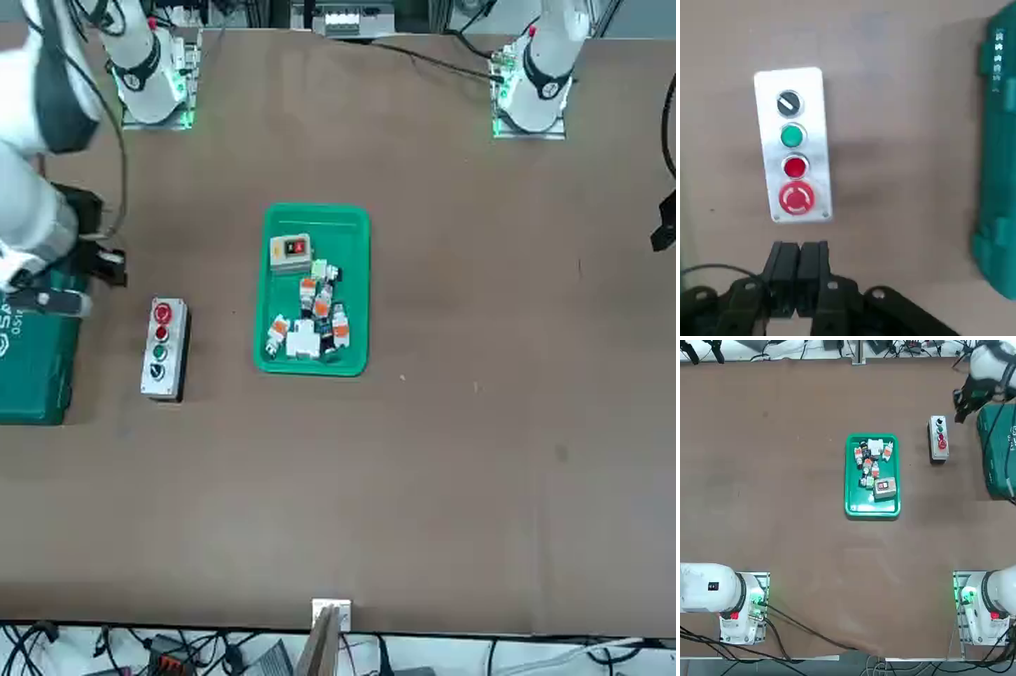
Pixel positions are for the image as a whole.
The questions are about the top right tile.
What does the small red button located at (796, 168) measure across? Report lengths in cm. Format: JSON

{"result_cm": 2.3}

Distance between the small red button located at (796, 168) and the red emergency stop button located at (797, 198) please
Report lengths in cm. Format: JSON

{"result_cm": 3.2}

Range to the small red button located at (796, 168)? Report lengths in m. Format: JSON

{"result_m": 0.290}

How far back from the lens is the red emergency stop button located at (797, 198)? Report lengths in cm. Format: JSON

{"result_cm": 29.0}

